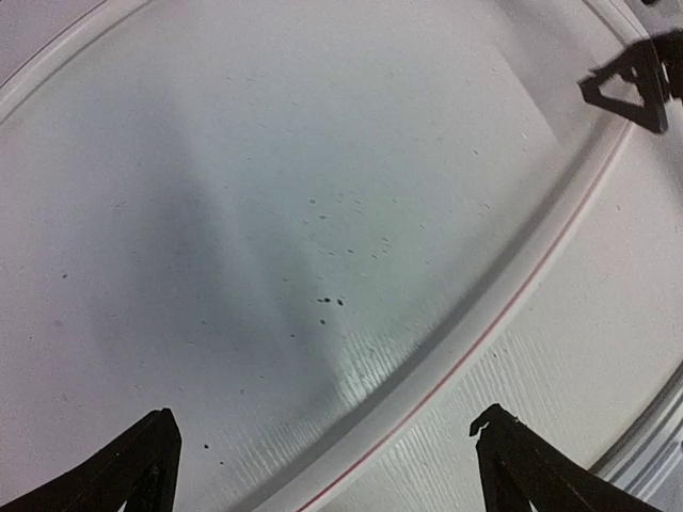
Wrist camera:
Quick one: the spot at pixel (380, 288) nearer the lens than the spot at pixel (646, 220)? yes
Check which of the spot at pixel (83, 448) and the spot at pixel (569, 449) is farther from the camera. spot at pixel (569, 449)
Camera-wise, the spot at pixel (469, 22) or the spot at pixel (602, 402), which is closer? spot at pixel (602, 402)
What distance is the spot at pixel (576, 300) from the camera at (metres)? 0.245
